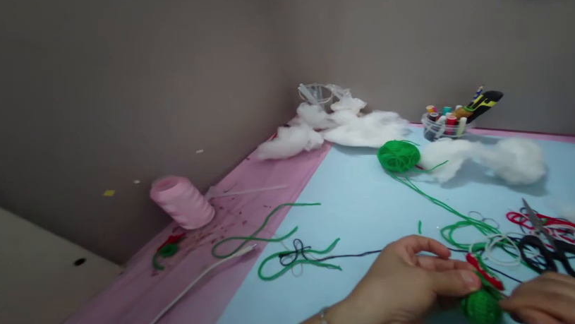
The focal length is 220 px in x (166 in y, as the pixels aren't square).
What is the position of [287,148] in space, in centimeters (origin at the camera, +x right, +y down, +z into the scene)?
(0.1, -3.7, 45.7)

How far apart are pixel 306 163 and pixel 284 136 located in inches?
3.48

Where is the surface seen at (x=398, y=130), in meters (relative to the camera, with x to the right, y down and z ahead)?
(0.260, -0.094, 0.482)

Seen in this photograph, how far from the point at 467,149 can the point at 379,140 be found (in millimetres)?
159

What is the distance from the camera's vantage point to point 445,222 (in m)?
0.316

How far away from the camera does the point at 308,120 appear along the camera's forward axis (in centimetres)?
49.4

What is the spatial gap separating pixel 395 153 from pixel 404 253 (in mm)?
200

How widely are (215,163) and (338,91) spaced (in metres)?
0.343

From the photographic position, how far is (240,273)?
32.6 centimetres

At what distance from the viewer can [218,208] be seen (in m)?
0.422

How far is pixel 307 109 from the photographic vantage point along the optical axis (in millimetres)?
473

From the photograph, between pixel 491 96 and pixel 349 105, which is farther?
pixel 349 105

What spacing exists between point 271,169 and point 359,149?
19.7 cm

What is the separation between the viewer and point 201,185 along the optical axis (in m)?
0.467

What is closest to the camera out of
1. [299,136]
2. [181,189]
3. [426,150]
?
[181,189]

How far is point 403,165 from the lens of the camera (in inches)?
14.34

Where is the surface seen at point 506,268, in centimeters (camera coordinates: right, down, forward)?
(25.1, 16.0, 26.0)

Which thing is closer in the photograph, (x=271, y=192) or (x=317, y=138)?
(x=271, y=192)

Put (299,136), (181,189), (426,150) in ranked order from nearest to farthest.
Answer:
(181,189) → (426,150) → (299,136)

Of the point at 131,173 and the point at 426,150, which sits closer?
the point at 426,150

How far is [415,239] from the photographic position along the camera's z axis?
0.846 feet

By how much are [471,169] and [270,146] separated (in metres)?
0.379

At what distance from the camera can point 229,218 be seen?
0.393 metres
